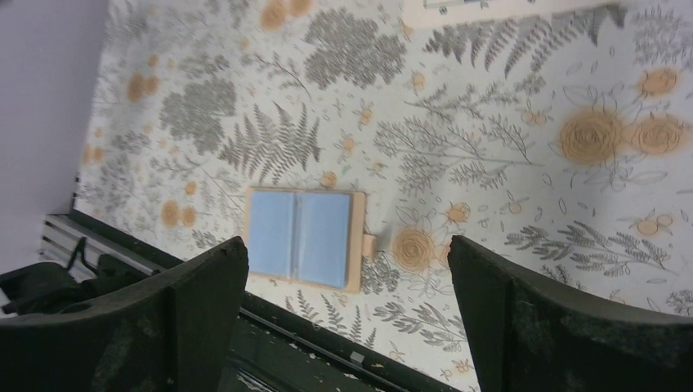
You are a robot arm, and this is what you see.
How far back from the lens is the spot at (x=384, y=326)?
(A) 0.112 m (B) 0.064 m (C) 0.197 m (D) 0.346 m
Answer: D
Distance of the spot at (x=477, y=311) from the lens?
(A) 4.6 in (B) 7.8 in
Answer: A
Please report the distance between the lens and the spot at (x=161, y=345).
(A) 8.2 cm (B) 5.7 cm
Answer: A
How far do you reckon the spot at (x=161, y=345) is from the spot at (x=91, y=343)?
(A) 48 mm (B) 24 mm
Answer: B
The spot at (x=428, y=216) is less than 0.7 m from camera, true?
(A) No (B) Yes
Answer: B
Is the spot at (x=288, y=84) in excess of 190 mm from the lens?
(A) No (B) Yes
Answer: B
